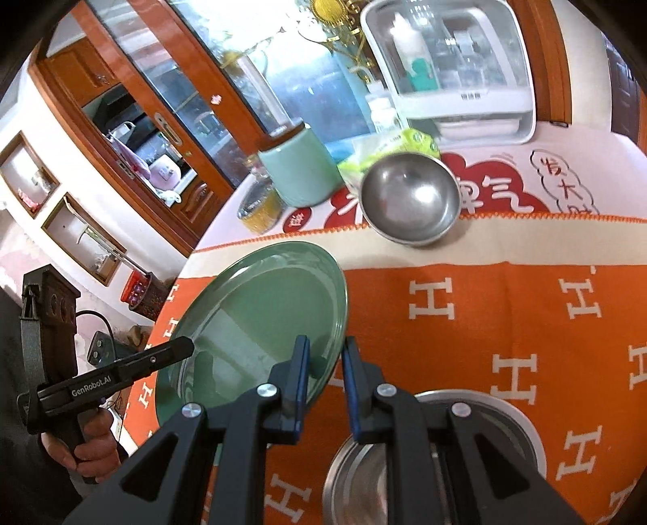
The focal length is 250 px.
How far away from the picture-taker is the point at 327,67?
1.284ft

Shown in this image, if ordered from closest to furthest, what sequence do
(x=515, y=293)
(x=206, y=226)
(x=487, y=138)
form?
(x=515, y=293) < (x=487, y=138) < (x=206, y=226)

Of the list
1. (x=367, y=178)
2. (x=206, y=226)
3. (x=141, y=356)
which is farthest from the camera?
(x=206, y=226)

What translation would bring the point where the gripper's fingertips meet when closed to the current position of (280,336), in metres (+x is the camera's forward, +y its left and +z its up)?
(0.018, 0.028, 0.001)

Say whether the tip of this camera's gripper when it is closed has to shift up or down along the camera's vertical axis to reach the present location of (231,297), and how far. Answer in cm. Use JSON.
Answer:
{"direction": "up", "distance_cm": 2.1}

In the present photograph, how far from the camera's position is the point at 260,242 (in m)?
0.42

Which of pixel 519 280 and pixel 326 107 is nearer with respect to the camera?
pixel 519 280

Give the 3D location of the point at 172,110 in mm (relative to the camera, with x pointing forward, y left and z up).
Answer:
(549, 495, 545)

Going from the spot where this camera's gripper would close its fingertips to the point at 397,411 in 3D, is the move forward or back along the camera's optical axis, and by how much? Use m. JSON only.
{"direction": "back", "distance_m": 0.063}

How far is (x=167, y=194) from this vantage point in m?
1.05

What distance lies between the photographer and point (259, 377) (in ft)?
0.46

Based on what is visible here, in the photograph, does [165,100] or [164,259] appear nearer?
[165,100]

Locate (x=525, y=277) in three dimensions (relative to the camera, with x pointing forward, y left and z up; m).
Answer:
(0.189, -0.203, 0.001)

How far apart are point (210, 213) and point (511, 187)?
58.44 inches

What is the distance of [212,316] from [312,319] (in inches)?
4.05

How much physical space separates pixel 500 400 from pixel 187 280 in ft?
1.81

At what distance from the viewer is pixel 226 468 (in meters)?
0.04

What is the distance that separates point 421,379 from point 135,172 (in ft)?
4.42

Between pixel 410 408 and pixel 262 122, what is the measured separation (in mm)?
695

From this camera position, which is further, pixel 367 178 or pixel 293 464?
pixel 367 178

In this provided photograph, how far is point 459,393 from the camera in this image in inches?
5.19

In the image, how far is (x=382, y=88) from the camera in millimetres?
371

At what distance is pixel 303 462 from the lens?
0.19 metres

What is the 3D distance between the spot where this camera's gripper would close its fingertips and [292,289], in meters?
0.05

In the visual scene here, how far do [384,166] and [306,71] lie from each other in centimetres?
38.9

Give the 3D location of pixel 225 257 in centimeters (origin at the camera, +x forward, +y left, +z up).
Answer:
(44.7, 19.0, 4.1)

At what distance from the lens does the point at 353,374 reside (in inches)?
3.48
